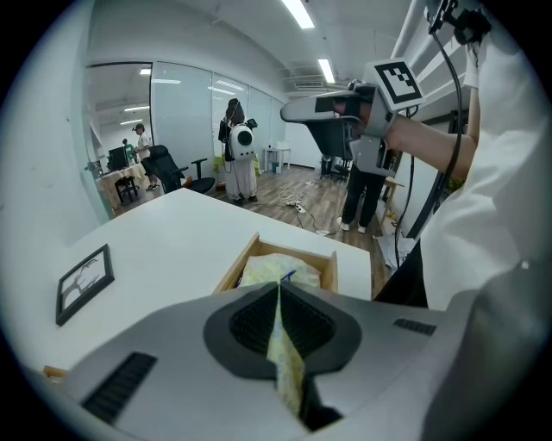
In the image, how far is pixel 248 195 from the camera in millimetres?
2011

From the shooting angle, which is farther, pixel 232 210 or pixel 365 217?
pixel 365 217

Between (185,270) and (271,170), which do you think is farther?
(271,170)

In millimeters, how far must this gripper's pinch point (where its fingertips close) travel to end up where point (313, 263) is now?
97

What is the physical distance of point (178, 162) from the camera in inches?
66.39

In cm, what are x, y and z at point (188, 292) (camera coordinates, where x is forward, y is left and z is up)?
(18.3, 15.3, -12.8)

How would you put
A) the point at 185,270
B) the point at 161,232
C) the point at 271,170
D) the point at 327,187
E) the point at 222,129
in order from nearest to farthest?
the point at 185,270 < the point at 161,232 < the point at 222,129 < the point at 327,187 < the point at 271,170

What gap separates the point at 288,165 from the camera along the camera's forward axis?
4520 mm

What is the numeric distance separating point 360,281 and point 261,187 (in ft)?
8.967

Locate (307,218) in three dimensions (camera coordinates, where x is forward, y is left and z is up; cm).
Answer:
(186.6, -46.4, 2.2)

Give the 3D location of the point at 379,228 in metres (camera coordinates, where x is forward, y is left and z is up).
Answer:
(1.709, -1.617, -0.140)

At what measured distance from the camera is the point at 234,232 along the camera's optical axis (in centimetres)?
32.6

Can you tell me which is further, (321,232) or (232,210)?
(321,232)

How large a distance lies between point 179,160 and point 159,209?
6.358 ft

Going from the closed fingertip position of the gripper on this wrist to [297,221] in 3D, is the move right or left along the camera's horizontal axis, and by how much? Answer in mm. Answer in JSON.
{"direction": "right", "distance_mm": 287}

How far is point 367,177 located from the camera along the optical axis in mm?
1218

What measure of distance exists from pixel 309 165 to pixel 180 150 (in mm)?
4383

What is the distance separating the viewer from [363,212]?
1488 millimetres

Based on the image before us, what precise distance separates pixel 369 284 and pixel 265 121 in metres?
4.261

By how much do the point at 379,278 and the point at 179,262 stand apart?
1537 mm

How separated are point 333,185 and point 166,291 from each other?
374.9 cm

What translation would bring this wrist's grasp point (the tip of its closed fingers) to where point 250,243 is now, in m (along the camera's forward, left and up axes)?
(0.084, 0.047, 0.017)

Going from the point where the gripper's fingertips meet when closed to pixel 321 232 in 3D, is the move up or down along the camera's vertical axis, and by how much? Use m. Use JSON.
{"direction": "down", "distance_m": 0.116}

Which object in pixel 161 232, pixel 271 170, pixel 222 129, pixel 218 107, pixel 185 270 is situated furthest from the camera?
pixel 271 170

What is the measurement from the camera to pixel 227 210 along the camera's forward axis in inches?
16.16

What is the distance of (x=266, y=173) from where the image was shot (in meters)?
3.813

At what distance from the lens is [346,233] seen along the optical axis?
5.263ft
